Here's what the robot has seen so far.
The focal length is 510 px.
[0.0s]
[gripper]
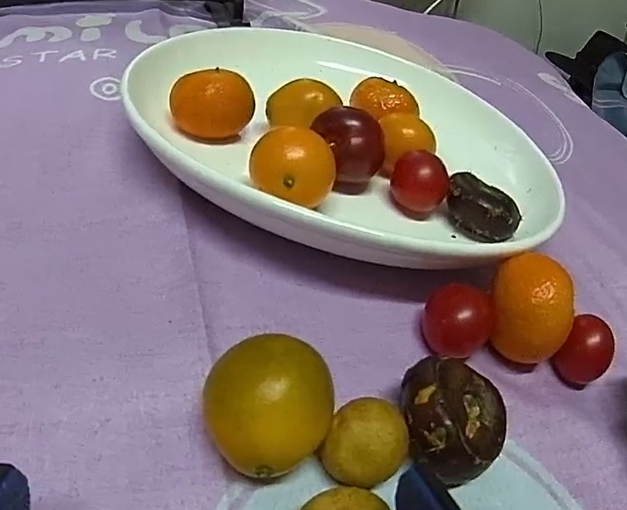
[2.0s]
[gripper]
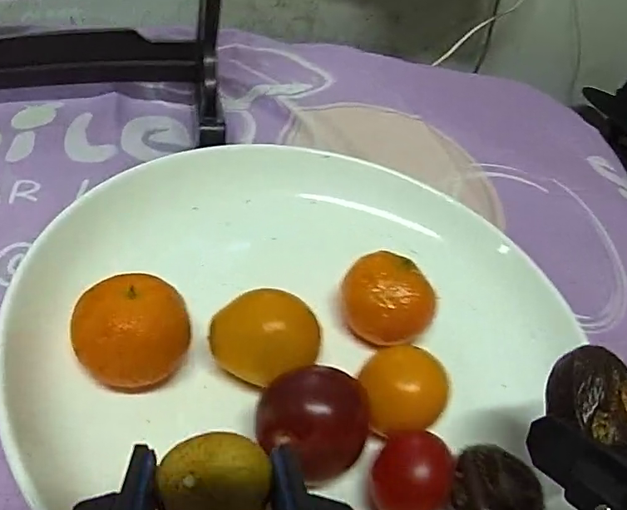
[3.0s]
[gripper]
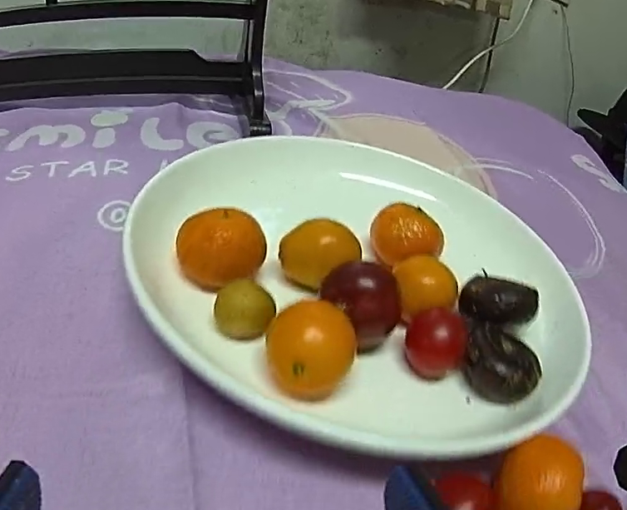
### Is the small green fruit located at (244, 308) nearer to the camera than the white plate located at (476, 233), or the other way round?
the small green fruit

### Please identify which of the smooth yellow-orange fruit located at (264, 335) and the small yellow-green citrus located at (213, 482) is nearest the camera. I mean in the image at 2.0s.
the small yellow-green citrus

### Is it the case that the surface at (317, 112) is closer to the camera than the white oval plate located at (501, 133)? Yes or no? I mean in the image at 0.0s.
yes

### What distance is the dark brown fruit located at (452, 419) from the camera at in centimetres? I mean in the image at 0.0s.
14.3 cm

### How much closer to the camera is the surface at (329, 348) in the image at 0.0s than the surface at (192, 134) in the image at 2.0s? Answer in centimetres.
13.9 cm

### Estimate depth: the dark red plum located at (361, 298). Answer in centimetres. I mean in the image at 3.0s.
22.2 cm

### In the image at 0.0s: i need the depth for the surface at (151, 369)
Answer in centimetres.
15.8 cm

